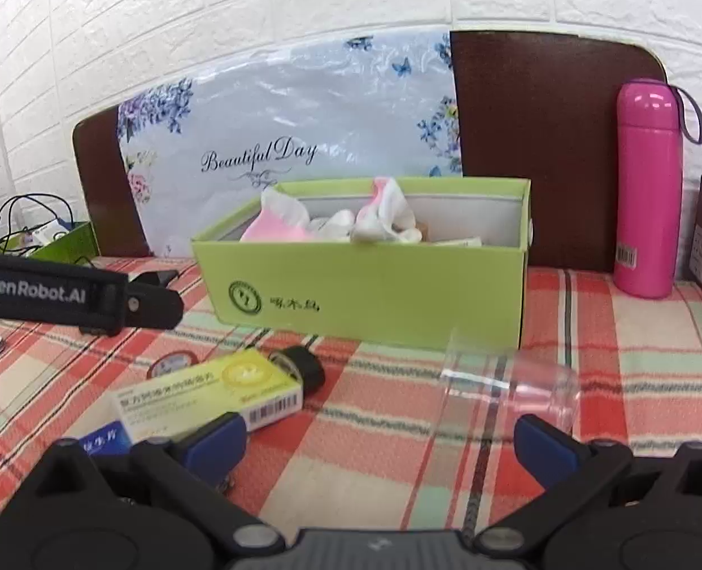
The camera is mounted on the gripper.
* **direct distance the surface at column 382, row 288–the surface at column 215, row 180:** 13.0 inches
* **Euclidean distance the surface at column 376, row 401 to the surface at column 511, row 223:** 9.0 inches
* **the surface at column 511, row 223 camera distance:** 15.3 inches
